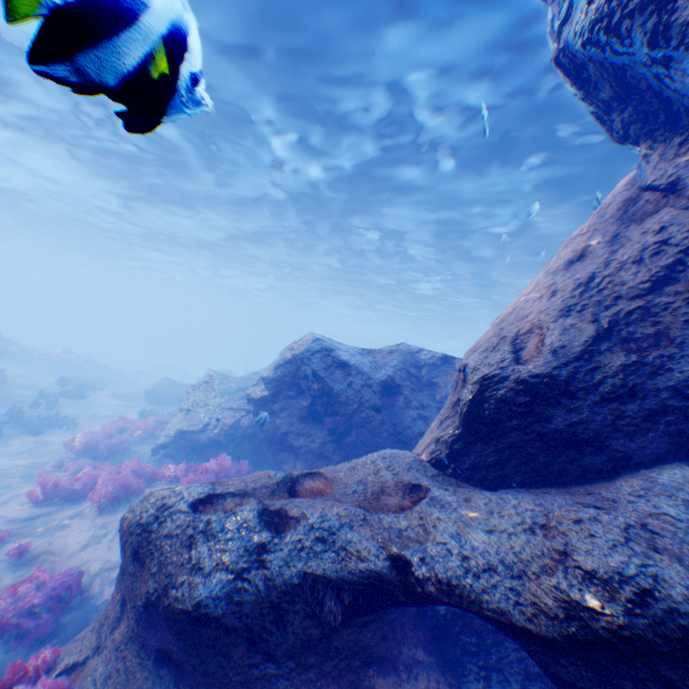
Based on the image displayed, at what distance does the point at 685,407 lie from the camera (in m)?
3.26

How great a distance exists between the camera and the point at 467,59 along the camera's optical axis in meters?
8.59

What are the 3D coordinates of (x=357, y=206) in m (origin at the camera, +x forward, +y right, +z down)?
(17.25, 0.67, -6.93)

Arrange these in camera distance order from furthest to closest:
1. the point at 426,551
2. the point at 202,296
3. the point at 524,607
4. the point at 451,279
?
the point at 202,296, the point at 451,279, the point at 426,551, the point at 524,607

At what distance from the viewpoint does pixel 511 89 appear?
917 centimetres

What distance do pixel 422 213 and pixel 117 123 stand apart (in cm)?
1370

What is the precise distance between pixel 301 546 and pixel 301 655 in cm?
112

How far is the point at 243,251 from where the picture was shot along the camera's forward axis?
29125mm

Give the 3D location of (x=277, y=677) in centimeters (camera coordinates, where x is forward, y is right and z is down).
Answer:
(355, -69, 343)

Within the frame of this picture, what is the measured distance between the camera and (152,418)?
1513 cm

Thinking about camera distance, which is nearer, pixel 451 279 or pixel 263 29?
pixel 263 29

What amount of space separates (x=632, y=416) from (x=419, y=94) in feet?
33.6

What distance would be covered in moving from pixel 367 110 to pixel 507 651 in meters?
13.1

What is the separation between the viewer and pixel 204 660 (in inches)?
139

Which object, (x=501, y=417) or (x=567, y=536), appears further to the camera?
(x=501, y=417)

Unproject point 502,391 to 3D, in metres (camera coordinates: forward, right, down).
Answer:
(3.88, 1.78, 0.53)

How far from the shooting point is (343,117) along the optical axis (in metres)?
11.4

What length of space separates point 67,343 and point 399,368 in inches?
2557

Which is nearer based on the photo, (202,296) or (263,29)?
(263,29)

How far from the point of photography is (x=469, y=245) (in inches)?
758

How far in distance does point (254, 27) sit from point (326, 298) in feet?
110

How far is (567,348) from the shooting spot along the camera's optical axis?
12.3ft

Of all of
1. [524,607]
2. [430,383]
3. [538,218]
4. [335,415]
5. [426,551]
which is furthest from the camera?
[538,218]
